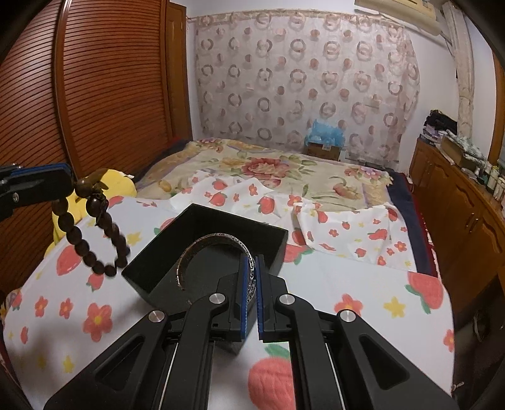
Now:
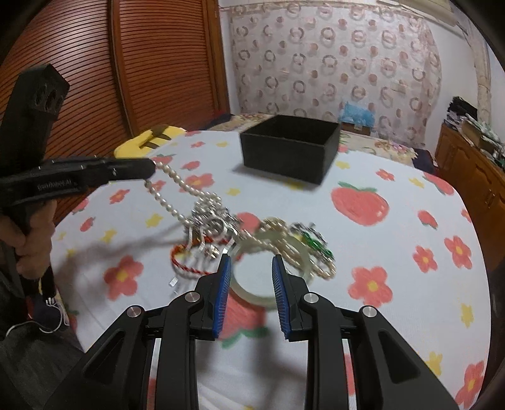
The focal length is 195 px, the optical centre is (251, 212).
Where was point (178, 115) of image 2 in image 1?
[125, 147]
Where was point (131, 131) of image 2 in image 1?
[75, 172]
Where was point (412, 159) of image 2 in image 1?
[387, 186]
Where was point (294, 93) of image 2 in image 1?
[258, 111]
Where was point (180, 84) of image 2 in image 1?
[128, 111]
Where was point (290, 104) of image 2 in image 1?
[254, 123]
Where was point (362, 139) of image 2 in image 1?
[330, 166]
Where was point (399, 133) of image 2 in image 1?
[371, 151]
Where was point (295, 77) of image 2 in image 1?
[260, 93]
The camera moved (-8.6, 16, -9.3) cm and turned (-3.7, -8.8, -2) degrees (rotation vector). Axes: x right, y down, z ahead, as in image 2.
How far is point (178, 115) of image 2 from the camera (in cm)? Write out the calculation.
Match in image 1: (125, 147)
Lens distortion: too large to triangulate
Depth ≈ 100.2 cm
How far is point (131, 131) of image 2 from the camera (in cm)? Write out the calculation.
Match in image 1: (75, 172)
Lens distortion: too large to triangulate
Depth ≈ 77.3 cm
